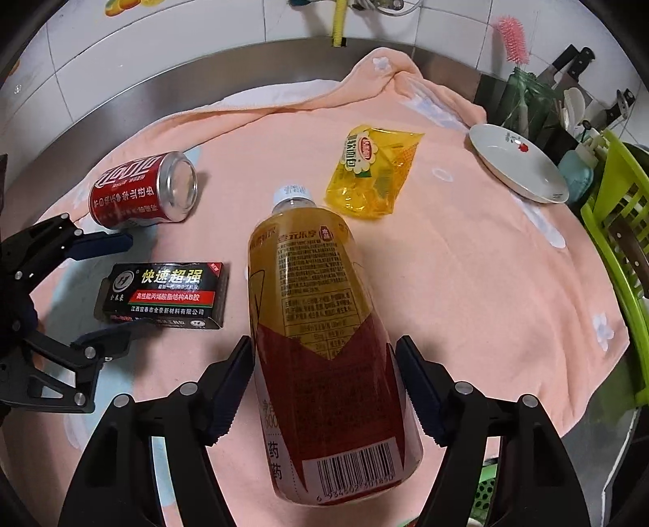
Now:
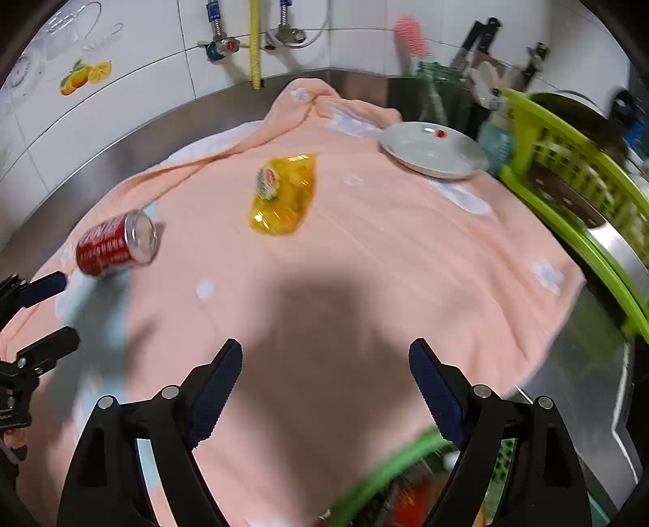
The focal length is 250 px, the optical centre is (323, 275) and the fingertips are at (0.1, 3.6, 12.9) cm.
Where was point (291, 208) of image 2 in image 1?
[378, 190]
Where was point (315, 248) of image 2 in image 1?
[402, 246]
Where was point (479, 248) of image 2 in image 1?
[558, 289]
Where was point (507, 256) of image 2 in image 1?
[577, 303]
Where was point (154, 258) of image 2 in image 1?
[190, 216]
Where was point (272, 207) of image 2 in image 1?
[358, 183]
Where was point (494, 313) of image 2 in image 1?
[559, 362]
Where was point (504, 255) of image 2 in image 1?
[575, 302]
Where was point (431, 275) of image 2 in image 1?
[515, 307]
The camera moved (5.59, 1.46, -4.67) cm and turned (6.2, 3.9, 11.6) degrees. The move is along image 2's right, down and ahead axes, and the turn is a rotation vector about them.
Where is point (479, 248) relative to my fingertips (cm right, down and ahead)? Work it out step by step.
Same point in image 1: (558, 289)
Lens distortion: too large to triangulate
Estimated depth ~ 22.9 cm
Right of the camera ~ 16.7 cm
Down from the camera ~ -2.9 cm
From the fingertips = (right, down, depth) - fingertips = (16.7, -2.9, 22.9) - (0.1, 3.6, 12.9) = (16.6, -6.5, 10.0) cm
Between the fingers? no
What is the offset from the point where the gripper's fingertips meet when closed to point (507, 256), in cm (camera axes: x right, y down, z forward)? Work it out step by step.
Same point in image 1: (577, 303)
Lens distortion: too large to triangulate
Estimated depth ~ 21.9 cm
Right of the camera ~ 20.1 cm
Down from the camera ~ -2.2 cm
From the fingertips = (right, down, depth) - fingertips = (20.1, -2.2, 21.9) - (0.1, 3.6, 12.9) = (20.0, -5.8, 9.0) cm
Between the fingers? no
